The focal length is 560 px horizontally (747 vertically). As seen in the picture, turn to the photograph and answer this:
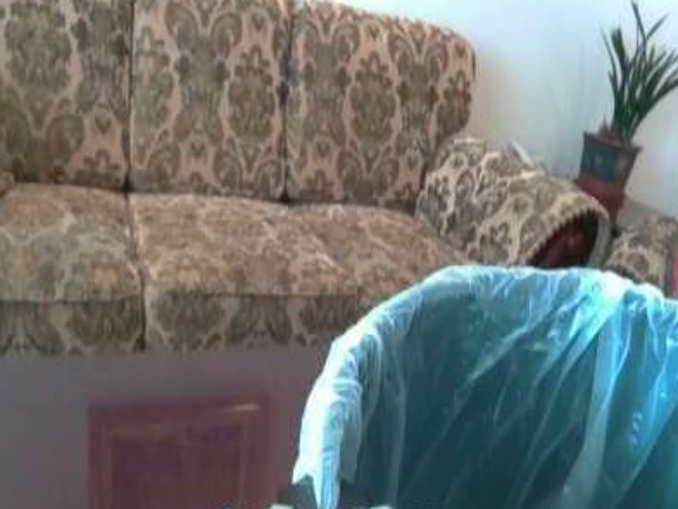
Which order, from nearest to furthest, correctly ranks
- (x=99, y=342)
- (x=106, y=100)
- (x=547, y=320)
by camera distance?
(x=547, y=320)
(x=99, y=342)
(x=106, y=100)

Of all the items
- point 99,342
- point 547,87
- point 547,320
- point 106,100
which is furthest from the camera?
point 547,87

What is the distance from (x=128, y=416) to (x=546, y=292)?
2.142 feet

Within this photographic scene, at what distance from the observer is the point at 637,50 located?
275.8 cm

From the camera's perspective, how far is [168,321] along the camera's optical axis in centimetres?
128.1

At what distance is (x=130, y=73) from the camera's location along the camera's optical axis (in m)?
1.710

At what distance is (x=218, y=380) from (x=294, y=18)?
1265mm

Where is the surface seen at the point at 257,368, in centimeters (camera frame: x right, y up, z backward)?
(-14.6, -15.3, -98.6)

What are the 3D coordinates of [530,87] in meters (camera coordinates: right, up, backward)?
(0.880, 0.576, -2.726)

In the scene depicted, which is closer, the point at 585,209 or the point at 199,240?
the point at 199,240

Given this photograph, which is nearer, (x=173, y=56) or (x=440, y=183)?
(x=173, y=56)

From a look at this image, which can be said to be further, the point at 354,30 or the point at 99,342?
the point at 354,30

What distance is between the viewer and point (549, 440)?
329 millimetres

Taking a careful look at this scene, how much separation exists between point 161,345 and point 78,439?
0.563 metres

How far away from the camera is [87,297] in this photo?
1.207m

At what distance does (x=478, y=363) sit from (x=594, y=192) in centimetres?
261.3

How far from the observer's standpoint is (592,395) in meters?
0.327

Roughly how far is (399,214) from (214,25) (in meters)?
0.793

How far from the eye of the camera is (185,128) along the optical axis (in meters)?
1.775

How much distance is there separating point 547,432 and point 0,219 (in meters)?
1.365

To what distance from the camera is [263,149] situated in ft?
6.203

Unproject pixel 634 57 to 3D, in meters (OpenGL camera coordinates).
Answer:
(1.355, 0.675, -2.755)

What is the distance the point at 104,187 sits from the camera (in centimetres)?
167.2
